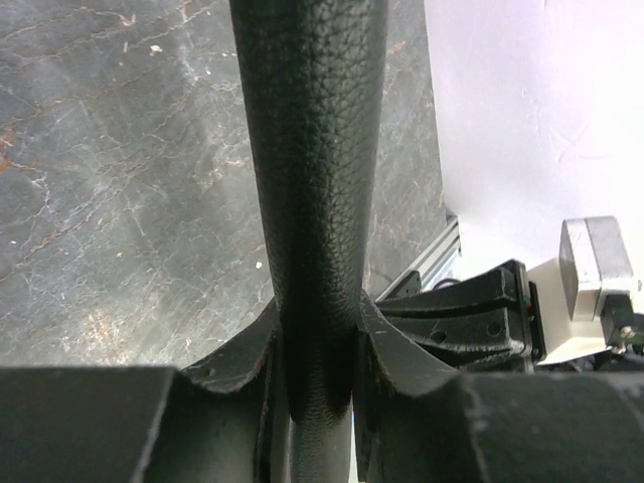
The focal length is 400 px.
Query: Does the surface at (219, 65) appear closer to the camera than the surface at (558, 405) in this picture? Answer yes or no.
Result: no
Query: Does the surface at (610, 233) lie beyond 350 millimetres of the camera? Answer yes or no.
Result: no
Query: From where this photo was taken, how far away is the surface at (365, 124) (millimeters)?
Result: That's 64 millimetres.
